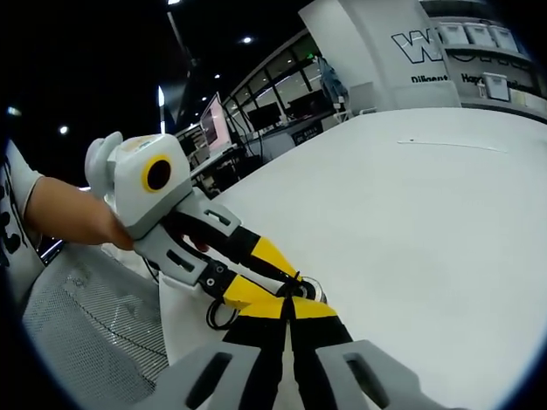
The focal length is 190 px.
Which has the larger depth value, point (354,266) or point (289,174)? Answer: point (289,174)
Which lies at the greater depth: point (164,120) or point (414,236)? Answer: point (164,120)
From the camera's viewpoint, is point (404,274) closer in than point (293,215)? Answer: yes
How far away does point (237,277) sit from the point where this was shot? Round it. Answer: about 0.12 m
